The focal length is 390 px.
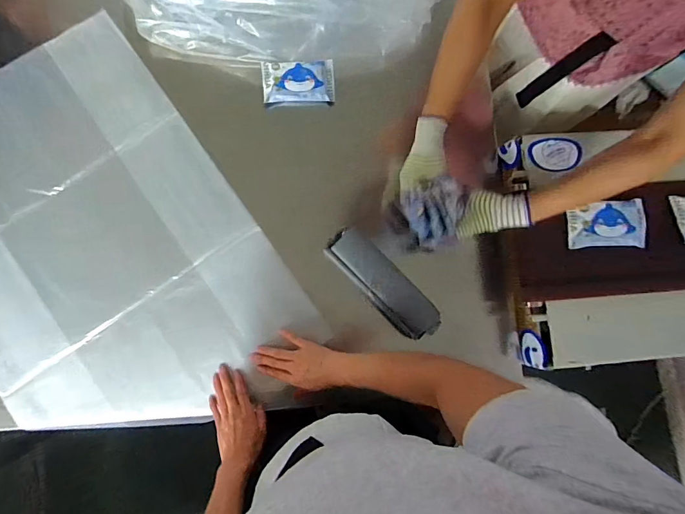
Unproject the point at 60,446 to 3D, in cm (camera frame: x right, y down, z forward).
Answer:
(-109.3, 73.2, 140.1)

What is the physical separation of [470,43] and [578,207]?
0.345 meters

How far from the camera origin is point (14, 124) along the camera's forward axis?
0.688m

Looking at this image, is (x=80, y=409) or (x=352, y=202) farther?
(x=352, y=202)

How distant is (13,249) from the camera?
652mm

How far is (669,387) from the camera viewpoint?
5.194 ft

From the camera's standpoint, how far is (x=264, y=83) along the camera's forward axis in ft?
2.458

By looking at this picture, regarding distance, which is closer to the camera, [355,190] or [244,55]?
[244,55]

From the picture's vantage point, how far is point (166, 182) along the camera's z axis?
2.278ft

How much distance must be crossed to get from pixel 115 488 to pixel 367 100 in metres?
1.755

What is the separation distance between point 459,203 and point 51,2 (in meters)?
1.026

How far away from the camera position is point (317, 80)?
0.760 meters

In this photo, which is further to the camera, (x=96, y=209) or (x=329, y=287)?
(x=329, y=287)

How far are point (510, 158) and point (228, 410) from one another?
0.711m

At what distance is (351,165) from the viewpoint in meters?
0.914

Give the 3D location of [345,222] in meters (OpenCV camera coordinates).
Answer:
(0.003, -0.086, 0.963)

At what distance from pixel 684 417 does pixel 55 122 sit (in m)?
2.239

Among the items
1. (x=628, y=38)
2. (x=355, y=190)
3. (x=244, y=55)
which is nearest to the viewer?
(x=628, y=38)

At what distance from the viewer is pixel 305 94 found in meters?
0.764

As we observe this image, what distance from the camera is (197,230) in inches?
27.46

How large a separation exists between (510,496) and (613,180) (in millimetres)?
616

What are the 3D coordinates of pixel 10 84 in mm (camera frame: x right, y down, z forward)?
(-648, -336, 696)

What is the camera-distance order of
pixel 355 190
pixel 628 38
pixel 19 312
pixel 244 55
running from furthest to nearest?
1. pixel 355 190
2. pixel 244 55
3. pixel 19 312
4. pixel 628 38
